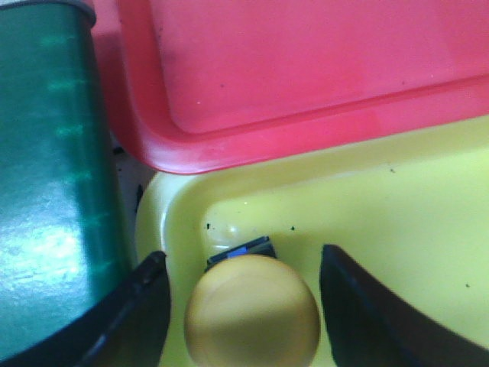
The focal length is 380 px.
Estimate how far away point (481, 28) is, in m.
0.199
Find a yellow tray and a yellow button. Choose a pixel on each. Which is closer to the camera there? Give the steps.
Yellow tray: pixel (401, 199), depth ≈ 18.7 cm
Yellow button: pixel (252, 316), depth ≈ 10.4 cm
Depths: 10.4 < 18.7
Closer to the camera: yellow button
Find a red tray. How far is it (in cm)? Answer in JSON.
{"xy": [216, 84], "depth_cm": 19.5}
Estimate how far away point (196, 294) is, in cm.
11.0
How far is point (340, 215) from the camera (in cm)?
18.6
